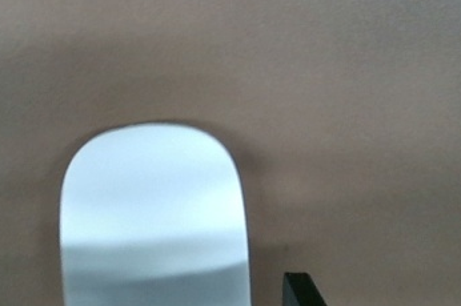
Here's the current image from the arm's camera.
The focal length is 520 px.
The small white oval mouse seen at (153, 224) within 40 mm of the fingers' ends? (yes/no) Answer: Yes.
